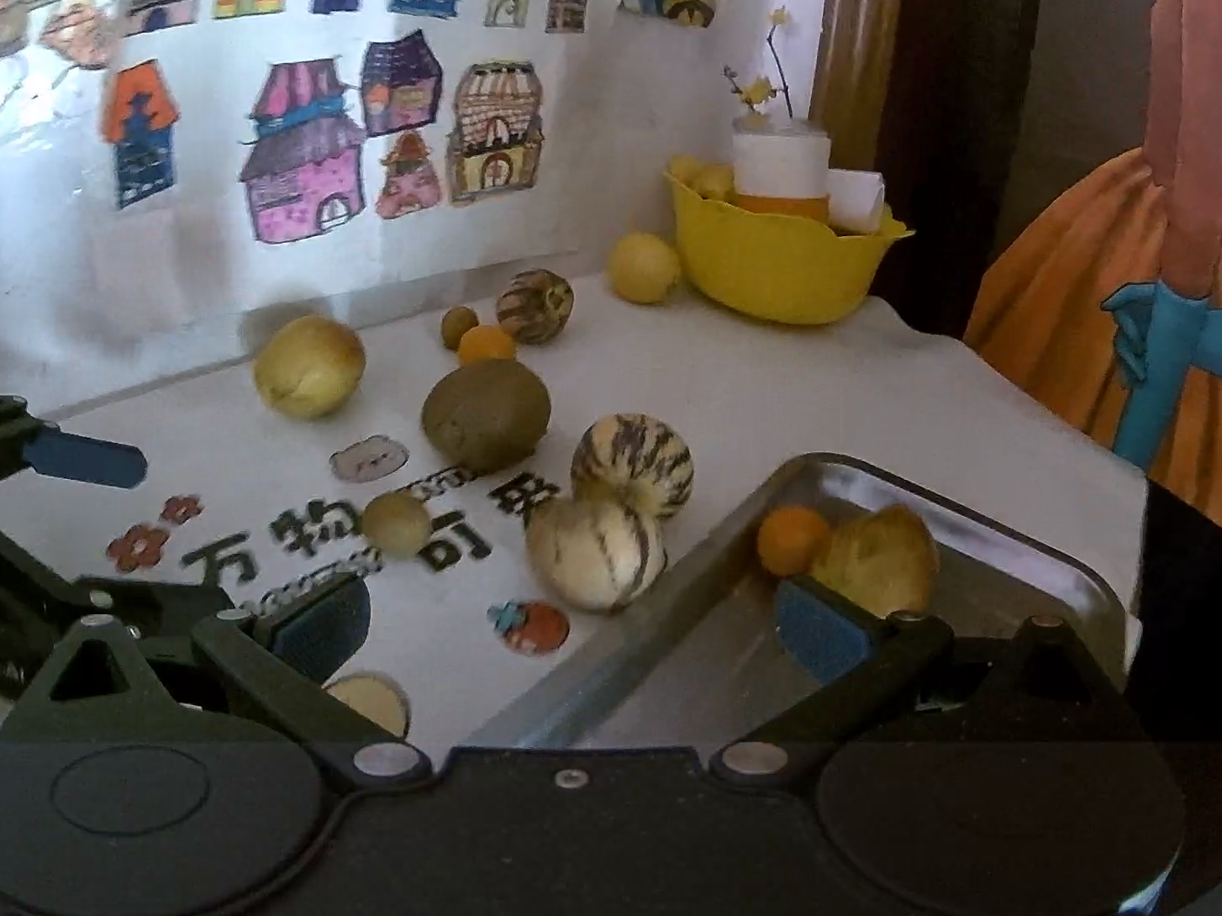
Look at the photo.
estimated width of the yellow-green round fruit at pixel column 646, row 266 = 5.7 cm
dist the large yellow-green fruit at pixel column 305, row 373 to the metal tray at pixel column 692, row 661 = 22.7 cm
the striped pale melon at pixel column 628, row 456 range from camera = 25.8 cm
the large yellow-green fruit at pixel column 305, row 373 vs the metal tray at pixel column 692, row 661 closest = the metal tray
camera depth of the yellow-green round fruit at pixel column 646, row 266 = 47.5 cm
